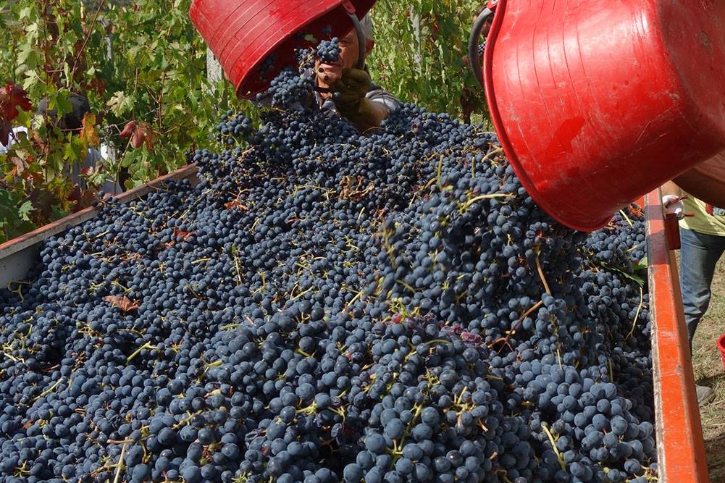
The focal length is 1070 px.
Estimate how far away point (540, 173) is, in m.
2.249
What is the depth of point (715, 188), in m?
2.673
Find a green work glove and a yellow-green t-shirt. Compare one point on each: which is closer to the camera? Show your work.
Green work glove: pixel (354, 97), depth ≈ 338.7 cm
Yellow-green t-shirt: pixel (724, 219), depth ≈ 406.1 cm
Compare the depths: 338.7 < 406.1
Closer: green work glove
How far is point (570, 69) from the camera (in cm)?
214.8
